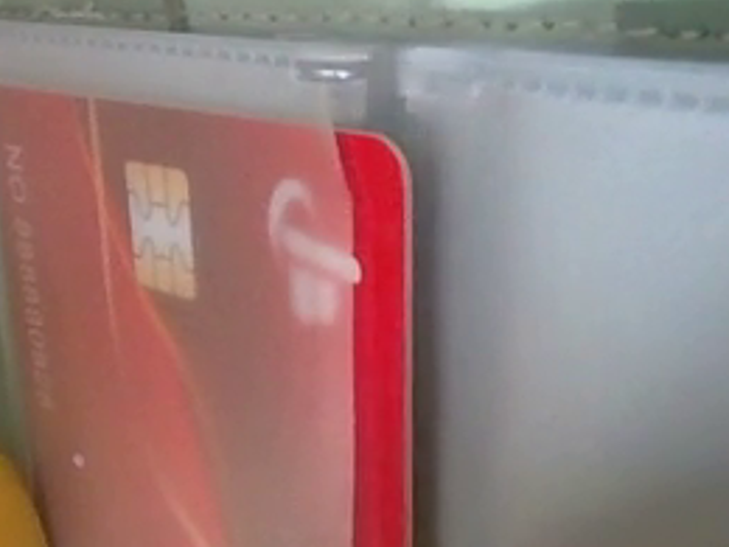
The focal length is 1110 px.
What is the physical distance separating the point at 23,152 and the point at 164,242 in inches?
0.88

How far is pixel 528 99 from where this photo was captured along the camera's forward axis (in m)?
0.070

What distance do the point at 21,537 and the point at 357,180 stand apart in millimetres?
63

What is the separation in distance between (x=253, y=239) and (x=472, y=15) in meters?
0.024

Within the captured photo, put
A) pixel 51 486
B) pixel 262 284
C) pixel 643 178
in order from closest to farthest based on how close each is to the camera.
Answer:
pixel 643 178 < pixel 262 284 < pixel 51 486

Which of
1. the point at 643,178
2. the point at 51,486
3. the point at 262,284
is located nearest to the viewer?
the point at 643,178

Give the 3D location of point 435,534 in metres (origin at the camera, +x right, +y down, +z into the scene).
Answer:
(0.005, 0.020, 0.083)

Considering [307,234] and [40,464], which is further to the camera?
[40,464]

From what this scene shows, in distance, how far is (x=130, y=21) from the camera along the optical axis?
0.344ft

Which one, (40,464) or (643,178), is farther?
(40,464)

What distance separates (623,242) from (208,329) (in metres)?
0.039

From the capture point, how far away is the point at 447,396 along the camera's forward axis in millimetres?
80

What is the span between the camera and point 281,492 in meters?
0.091

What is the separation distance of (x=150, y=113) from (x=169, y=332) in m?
0.019

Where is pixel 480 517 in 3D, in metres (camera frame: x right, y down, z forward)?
(0.009, 0.018, 0.080)

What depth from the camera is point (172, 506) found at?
103mm

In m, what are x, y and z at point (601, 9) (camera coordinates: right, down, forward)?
(0.015, -0.017, 0.073)

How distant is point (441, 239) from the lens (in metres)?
0.077

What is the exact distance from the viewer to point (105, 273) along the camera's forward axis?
10.3cm

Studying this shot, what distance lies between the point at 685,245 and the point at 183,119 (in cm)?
4.3

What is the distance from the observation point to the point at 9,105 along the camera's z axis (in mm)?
108

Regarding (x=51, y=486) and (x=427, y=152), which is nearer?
(x=427, y=152)

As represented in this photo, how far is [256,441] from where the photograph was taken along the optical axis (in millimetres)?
92
